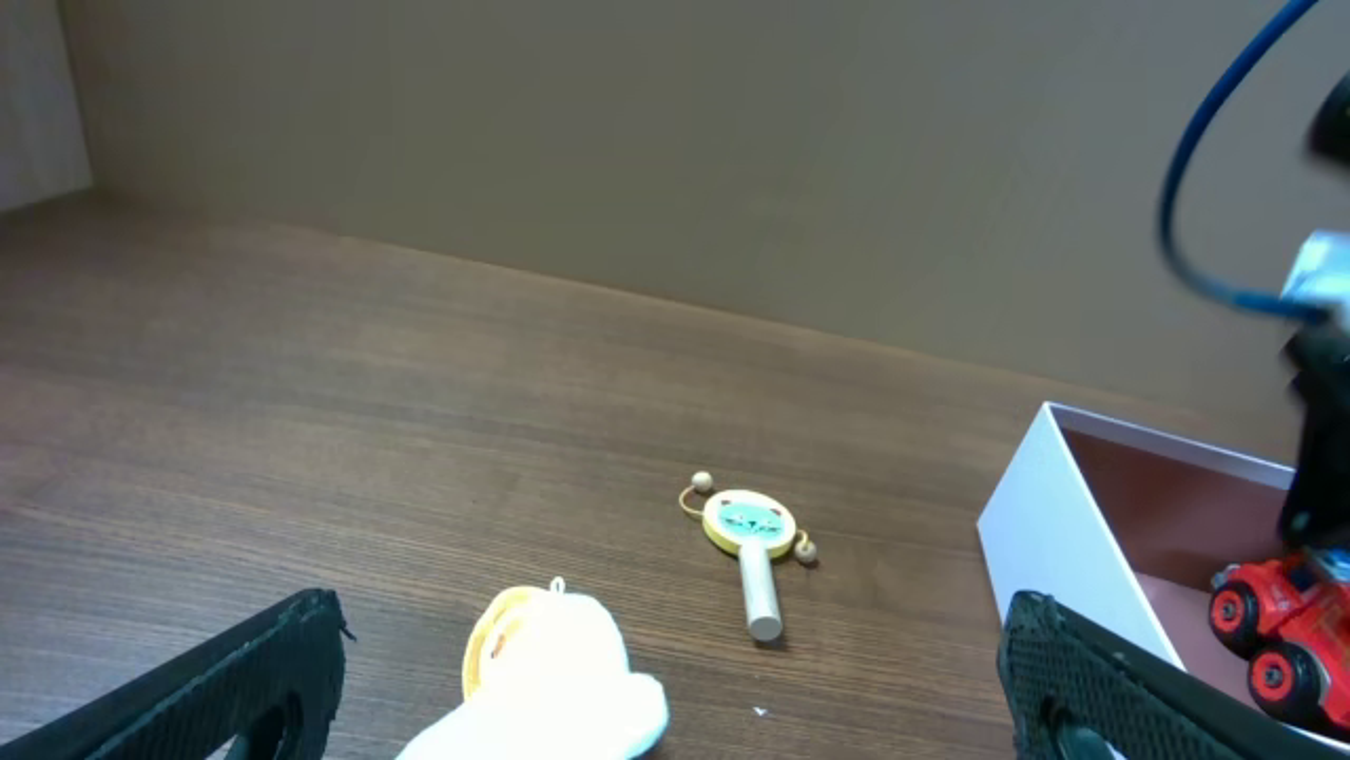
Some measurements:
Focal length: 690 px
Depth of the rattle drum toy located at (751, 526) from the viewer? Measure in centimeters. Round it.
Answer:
36
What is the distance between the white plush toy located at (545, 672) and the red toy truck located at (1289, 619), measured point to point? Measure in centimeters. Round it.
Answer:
35
